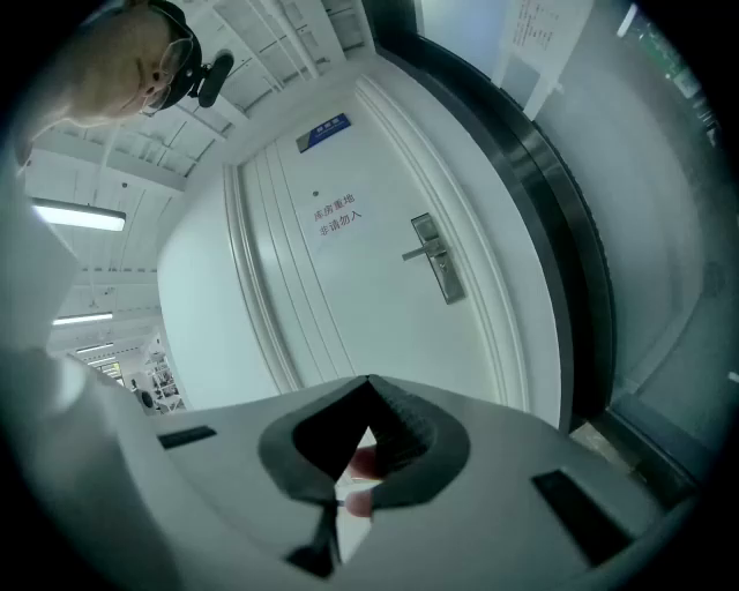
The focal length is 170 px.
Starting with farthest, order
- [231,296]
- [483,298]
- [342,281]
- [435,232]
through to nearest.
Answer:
[231,296], [342,281], [435,232], [483,298]

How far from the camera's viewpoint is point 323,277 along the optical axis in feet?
2.288

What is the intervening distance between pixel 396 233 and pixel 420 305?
0.917ft

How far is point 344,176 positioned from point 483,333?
838mm

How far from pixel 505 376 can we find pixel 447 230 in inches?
22.28

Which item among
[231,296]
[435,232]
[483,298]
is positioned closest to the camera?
[483,298]

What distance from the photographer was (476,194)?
1.721 feet

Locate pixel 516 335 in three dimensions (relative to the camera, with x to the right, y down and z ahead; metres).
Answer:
(0.498, 0.143, 0.481)

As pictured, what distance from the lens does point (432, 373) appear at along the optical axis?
0.595 m

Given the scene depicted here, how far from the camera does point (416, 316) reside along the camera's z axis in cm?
61.3

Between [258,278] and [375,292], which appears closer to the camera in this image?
[375,292]

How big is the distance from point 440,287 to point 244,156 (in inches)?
53.77

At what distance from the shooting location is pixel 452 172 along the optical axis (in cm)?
53.5

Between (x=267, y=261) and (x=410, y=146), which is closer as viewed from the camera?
(x=410, y=146)

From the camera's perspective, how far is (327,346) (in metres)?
0.695

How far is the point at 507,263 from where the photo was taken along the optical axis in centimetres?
50.7

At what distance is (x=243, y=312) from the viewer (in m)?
0.739

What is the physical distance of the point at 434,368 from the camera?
594 mm

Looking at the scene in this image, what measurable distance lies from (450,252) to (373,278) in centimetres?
29.6

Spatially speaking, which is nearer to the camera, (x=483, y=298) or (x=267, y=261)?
(x=483, y=298)

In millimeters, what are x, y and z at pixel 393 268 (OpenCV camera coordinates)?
(85, -91, 633)

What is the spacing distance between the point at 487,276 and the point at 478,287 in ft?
0.162

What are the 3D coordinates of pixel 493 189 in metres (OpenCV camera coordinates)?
(0.457, -0.382, 0.510)
